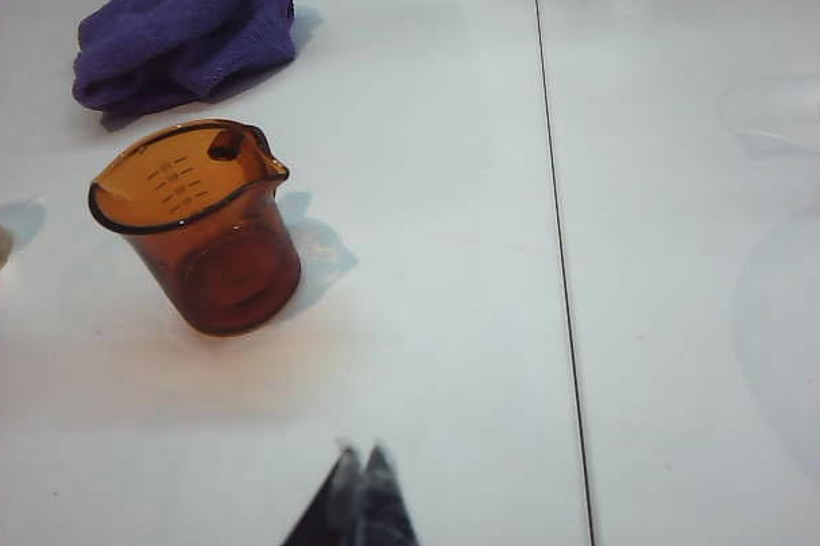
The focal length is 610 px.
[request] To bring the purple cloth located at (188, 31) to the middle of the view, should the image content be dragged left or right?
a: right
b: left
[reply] a
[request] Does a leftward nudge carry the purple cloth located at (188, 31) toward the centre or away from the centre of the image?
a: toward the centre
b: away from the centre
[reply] b
